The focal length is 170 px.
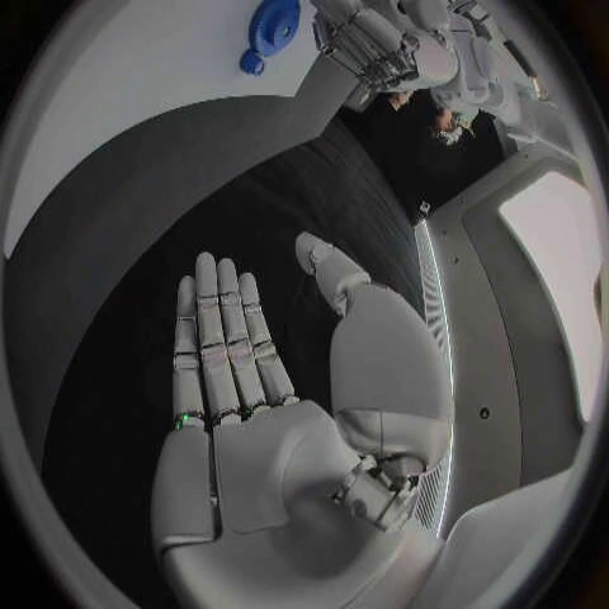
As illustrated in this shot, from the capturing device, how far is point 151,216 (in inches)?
6.12

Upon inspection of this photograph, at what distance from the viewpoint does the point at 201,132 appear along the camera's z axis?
13.9 cm

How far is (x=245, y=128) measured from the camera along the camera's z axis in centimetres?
20.6

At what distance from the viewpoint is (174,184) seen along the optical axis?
161mm

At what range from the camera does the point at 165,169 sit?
131 mm

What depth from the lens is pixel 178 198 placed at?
0.609ft

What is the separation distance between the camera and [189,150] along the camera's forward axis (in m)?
0.144

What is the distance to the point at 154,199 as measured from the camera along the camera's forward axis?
0.143 meters

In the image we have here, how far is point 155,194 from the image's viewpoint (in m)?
0.141

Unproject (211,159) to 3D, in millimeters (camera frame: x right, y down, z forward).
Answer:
(-126, -166, 193)
